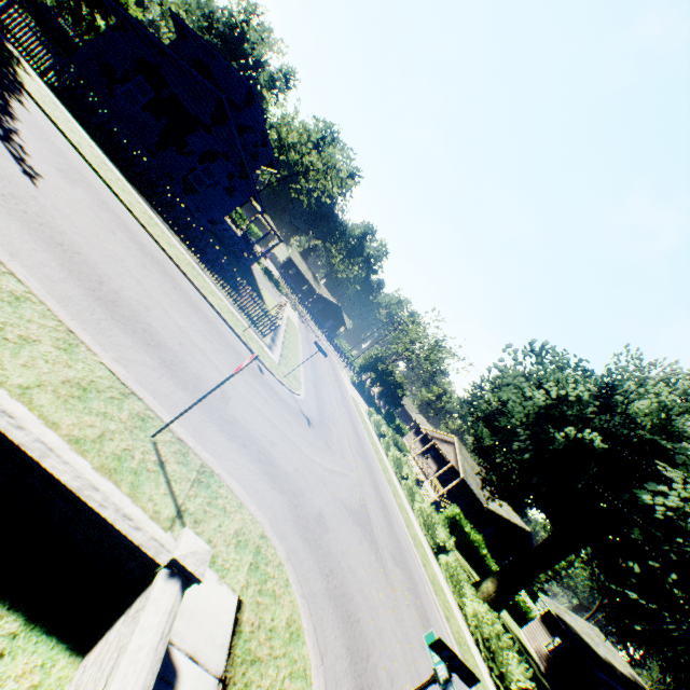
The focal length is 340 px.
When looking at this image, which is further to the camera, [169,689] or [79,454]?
[79,454]

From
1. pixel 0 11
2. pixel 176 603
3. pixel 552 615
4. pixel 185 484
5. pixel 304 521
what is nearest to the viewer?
pixel 176 603

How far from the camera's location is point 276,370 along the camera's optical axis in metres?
16.8

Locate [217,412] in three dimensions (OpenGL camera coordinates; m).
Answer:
(-3.29, -1.74, -8.89)

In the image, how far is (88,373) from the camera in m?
5.68

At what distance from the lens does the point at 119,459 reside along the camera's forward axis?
5055 mm

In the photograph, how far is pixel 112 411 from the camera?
5.58 m

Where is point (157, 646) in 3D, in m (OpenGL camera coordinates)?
(-1.67, -2.69, -3.08)

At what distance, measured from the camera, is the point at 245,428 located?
9695mm

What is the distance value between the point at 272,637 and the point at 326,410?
16159mm

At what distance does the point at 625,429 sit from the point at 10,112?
27503 millimetres

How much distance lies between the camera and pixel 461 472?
3450 cm

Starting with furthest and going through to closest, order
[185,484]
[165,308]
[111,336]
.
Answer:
1. [165,308]
2. [111,336]
3. [185,484]

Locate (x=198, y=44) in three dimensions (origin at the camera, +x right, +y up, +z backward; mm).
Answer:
(-11162, 22941, -26359)

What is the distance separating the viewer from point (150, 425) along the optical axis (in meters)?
6.15

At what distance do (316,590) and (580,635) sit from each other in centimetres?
3482

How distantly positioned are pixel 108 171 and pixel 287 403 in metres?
12.2

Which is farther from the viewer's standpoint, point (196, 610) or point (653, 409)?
point (653, 409)

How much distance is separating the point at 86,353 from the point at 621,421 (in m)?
22.8

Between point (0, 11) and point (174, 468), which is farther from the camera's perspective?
point (0, 11)

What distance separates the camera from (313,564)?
8.00 metres

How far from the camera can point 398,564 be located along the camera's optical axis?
13.6 metres

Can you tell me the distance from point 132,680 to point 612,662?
40.9m
